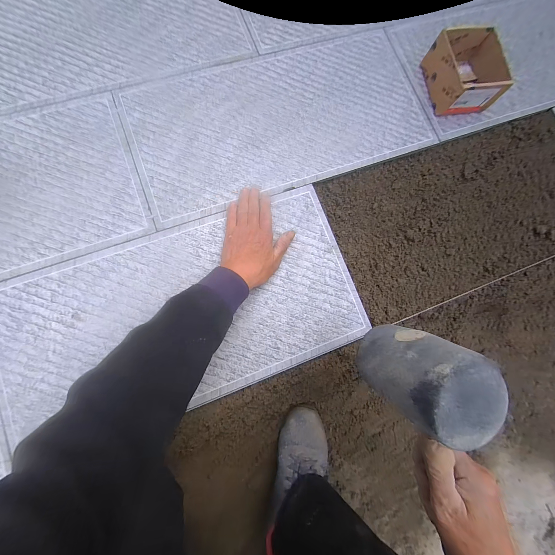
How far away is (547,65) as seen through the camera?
0.58m

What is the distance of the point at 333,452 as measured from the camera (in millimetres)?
530

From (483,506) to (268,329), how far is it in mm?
319

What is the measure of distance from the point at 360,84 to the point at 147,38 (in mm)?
443

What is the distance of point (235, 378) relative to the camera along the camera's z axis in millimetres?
419

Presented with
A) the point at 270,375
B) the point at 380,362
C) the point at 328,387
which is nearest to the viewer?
the point at 380,362

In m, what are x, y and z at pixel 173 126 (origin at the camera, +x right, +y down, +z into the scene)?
(-0.198, -0.288, 0.480)

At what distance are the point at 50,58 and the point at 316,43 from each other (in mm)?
526

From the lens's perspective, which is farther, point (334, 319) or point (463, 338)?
point (463, 338)

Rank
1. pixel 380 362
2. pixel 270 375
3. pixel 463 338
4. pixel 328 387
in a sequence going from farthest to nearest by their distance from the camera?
pixel 463 338, pixel 328 387, pixel 270 375, pixel 380 362

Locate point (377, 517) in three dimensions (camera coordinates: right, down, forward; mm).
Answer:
(209, 502, 525)

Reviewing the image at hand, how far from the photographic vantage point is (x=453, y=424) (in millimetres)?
212

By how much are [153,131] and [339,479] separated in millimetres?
791

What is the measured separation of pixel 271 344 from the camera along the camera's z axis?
43.2cm

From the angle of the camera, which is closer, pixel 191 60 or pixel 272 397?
pixel 272 397

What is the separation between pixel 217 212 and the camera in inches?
18.20

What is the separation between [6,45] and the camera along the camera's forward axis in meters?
0.48

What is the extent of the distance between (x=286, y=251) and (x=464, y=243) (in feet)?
1.18

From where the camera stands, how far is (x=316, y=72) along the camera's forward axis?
0.52 meters

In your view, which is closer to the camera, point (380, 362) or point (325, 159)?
point (380, 362)

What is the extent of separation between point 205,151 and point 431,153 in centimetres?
46.9

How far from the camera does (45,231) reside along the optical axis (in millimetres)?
431

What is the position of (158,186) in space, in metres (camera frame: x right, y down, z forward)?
(-0.219, -0.168, 0.461)
